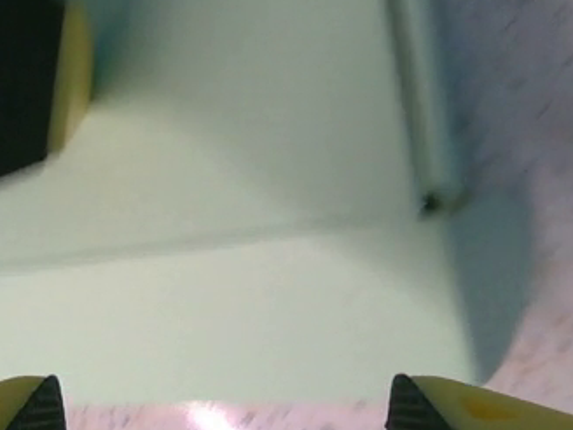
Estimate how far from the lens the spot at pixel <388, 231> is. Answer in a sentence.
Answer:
It's roughly 15.1 centimetres from the lens.
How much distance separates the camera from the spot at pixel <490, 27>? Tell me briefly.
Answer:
Approximately 17.8 centimetres.
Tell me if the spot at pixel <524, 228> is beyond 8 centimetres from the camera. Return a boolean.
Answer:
true
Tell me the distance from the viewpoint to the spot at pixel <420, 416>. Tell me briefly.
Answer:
8.4 centimetres from the camera.
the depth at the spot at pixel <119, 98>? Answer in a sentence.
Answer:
Its depth is about 17.0 centimetres.
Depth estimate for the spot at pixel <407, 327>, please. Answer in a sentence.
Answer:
That's 15.3 centimetres.
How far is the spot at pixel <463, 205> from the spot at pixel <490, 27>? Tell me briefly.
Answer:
Estimated: 4.6 centimetres.
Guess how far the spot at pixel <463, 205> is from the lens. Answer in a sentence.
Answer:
It's 18.1 centimetres away.
